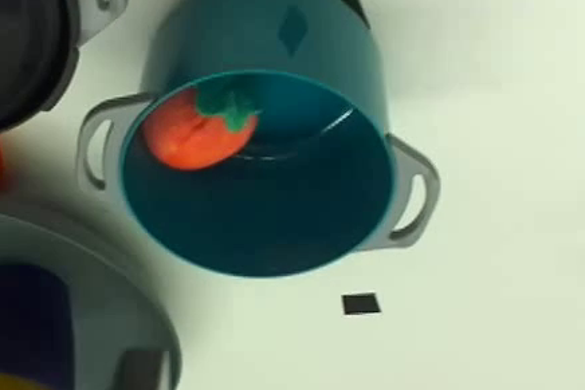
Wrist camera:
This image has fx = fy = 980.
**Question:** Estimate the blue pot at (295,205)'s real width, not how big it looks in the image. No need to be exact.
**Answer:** Approximately 5 inches

